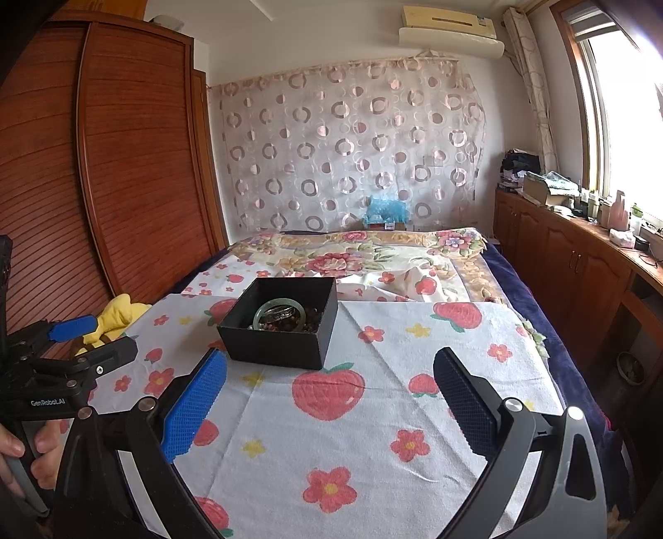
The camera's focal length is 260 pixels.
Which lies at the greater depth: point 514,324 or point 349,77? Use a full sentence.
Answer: For point 514,324 versus point 349,77, the deeper object is point 349,77.
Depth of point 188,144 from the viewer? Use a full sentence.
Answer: Along the camera's viewing axis, point 188,144 is 1059 mm out.
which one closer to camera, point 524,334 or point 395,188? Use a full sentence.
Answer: Weighing point 524,334 against point 395,188 for camera distance, the nearer is point 524,334.
